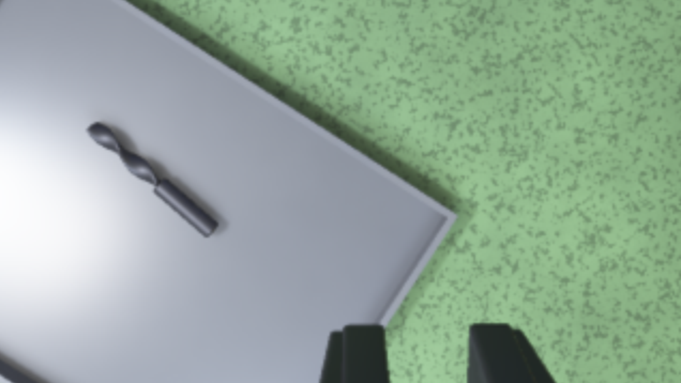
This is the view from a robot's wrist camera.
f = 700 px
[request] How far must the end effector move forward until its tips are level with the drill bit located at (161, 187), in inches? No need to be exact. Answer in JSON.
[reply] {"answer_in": 8}
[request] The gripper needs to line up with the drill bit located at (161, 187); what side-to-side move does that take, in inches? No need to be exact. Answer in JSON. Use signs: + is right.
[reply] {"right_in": -4}
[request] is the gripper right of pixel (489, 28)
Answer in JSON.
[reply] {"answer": false}
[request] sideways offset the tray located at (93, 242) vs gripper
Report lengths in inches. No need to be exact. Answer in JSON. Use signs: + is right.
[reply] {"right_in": -6}
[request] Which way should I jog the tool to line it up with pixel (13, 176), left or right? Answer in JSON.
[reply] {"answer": "left"}
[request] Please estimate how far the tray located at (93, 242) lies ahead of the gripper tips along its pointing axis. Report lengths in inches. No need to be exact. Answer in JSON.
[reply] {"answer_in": 8}
